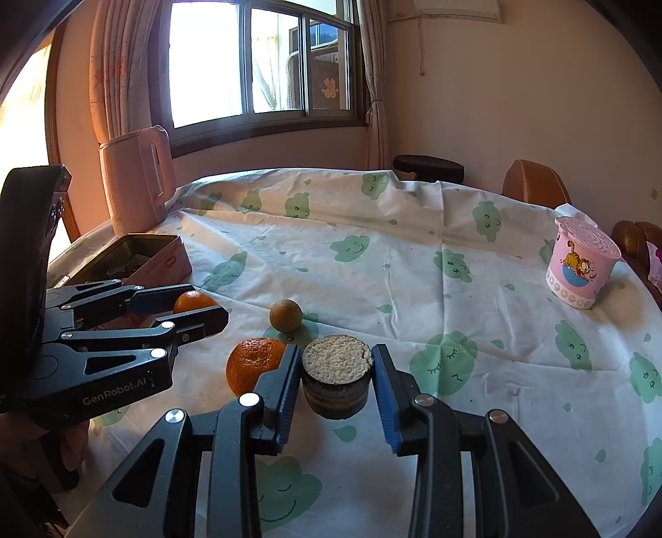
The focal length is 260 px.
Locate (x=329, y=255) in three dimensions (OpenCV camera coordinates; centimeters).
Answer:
(-0.5, -3.4, 29.2)

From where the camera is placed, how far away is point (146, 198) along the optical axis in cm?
38.6

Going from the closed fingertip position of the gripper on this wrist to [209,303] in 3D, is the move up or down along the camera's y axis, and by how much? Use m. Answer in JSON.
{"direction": "up", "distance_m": 0.024}

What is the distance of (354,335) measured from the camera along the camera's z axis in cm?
19.5

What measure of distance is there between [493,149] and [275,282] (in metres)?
2.344

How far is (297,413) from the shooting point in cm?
14.3

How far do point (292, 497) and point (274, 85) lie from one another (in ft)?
6.248

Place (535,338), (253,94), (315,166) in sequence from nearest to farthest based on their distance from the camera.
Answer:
1. (535,338)
2. (253,94)
3. (315,166)

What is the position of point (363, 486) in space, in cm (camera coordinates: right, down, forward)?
(1.6, 10.8, 10.4)

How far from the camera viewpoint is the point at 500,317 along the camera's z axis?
0.652 ft

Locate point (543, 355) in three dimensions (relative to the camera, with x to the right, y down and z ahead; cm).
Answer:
(18.2, 6.1, 15.8)

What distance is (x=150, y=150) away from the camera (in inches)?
13.91

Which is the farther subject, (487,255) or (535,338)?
(487,255)

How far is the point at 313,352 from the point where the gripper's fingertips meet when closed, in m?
0.019

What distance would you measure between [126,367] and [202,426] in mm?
45

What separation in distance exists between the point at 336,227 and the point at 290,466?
0.294 metres

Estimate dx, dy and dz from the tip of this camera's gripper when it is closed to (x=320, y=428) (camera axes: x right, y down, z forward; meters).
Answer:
(-0.009, 0.049, 0.006)

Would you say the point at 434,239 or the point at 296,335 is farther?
the point at 434,239

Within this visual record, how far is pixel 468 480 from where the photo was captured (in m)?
0.097

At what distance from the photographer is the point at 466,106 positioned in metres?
1.590

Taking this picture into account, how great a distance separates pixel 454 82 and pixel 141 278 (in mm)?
2546

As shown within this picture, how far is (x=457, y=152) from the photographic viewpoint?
1.890 m

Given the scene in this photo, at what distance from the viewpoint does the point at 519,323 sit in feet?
0.625

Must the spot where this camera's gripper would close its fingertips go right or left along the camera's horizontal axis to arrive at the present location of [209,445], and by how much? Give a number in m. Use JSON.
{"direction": "left", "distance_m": 0.039}

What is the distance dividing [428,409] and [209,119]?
4.936 feet

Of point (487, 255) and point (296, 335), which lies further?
point (487, 255)

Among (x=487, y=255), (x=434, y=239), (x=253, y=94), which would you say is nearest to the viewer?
(x=487, y=255)
